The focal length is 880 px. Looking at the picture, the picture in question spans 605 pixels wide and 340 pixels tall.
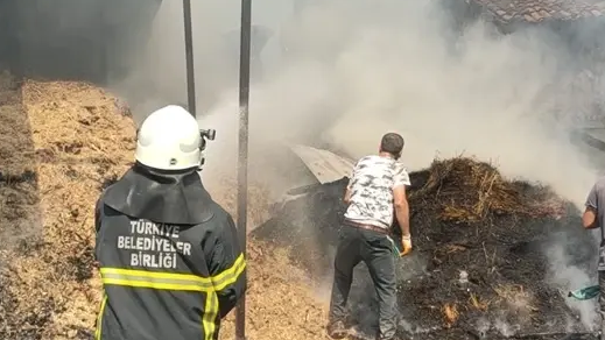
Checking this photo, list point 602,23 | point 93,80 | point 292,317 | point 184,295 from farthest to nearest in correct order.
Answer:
1. point 602,23
2. point 93,80
3. point 292,317
4. point 184,295

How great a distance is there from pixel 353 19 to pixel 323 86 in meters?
2.32

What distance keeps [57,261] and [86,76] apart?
332cm

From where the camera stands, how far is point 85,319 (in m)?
7.17

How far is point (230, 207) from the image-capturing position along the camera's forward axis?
10.1m

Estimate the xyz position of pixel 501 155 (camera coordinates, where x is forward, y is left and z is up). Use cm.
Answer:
(1340, -305, 22)

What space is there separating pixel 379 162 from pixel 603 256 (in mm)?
2249

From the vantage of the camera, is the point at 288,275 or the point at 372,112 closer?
the point at 288,275

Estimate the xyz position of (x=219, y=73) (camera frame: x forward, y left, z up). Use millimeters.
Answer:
(12876, 1191, 1392)

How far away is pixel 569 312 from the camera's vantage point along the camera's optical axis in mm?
8306

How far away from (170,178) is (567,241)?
6185 mm

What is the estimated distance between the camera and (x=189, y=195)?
364cm

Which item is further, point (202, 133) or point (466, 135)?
point (466, 135)

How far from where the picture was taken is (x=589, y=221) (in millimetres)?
6509

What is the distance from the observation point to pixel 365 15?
16631 millimetres

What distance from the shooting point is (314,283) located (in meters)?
9.08

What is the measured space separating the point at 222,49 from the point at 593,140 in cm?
565

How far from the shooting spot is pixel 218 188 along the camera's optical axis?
10.2 m

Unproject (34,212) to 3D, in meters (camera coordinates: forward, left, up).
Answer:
(7.75, 2.32, -0.37)

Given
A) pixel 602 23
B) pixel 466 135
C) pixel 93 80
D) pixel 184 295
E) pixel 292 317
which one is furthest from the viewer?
pixel 602 23

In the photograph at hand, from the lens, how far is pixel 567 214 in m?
9.33

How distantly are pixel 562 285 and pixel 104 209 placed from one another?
19.8 feet

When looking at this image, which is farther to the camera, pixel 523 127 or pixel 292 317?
pixel 523 127
